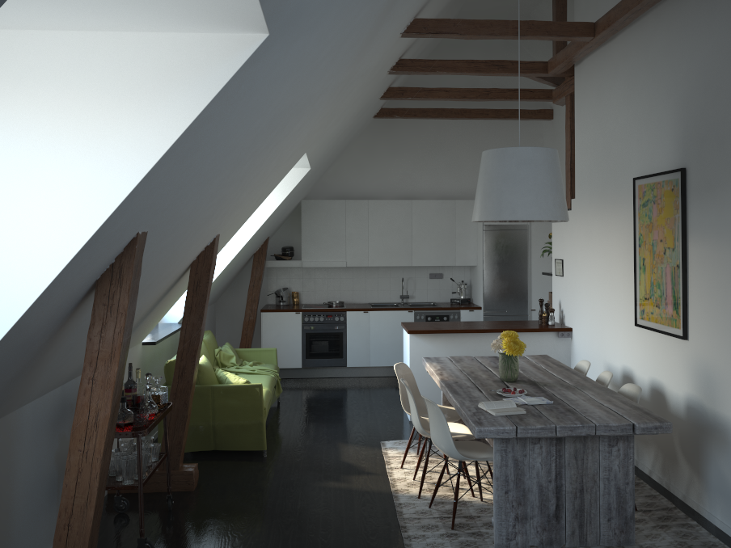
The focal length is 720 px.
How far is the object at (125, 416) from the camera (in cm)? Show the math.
Endpoints: (124, 396), (120, 432)
Physical size ≈ 20.8 cm
Size in the image = √((124 − 120)² + (432 − 396)²) = 36 px
Distance from the camera = focal length × physical size ÷ size in the image = 720 × 20.8 ÷ 36 = 416.0 cm
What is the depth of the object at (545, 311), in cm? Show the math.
Endpoints: (543, 299), (542, 323)
Physical size ≈ 26.4 cm
Size in the image = √((543 − 542)² + (323 − 299)²) = 24 px
Distance from the camera = focal length × physical size ÷ size in the image = 720 × 26.4 ÷ 24 = 792.0 cm
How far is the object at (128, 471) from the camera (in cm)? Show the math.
Endpoints: (128, 454), (129, 485)
Physical size ≈ 18.2 cm
Size in the image = √((129 − 128)² + (485 − 454)²) = 31 px
Distance from the camera = focal length × physical size ÷ size in the image = 720 × 18.2 ÷ 31 = 422.7 cm
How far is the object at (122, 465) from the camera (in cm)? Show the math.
Endpoints: (121, 451), (124, 484)
Physical size ≈ 19.7 cm
Size in the image = √((124 − 121)² + (484 − 451)²) = 33 px
Distance from the camera = focal length × physical size ÷ size in the image = 720 × 19.7 ÷ 33 = 429.8 cm
